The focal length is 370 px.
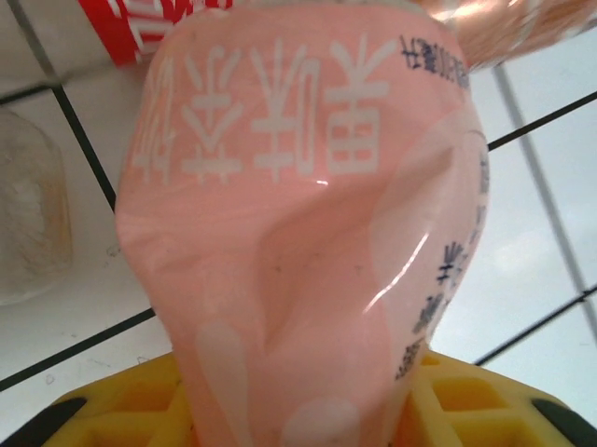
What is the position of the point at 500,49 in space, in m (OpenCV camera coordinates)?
(0.080, -0.069, 0.143)

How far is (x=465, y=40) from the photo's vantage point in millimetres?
135

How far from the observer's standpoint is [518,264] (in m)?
0.196

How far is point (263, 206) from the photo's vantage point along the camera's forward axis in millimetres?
56

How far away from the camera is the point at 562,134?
202 millimetres

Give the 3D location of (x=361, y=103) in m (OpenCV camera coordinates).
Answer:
(0.010, -0.019, 0.058)

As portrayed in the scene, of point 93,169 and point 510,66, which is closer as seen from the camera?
point 93,169

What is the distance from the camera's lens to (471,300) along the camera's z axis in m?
0.190

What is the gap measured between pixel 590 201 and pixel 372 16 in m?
0.213

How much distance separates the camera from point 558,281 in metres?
0.202

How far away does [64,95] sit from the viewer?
0.146 meters

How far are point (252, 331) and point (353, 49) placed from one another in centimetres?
4.6

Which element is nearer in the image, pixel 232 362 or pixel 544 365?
pixel 232 362

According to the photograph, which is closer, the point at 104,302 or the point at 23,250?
the point at 23,250

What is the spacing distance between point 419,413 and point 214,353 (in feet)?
0.116

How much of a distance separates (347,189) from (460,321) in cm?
16.2

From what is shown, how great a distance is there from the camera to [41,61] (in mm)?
144
